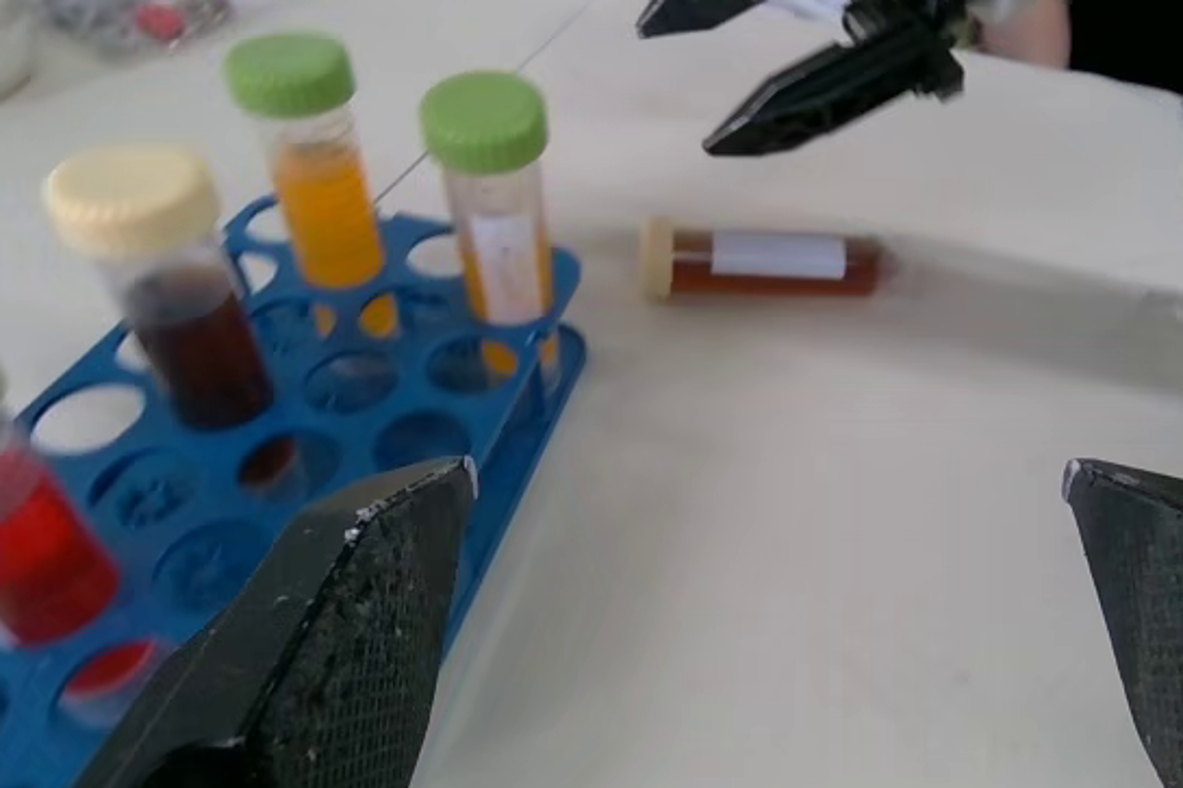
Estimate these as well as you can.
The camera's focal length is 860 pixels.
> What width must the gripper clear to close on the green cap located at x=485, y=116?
34 mm.
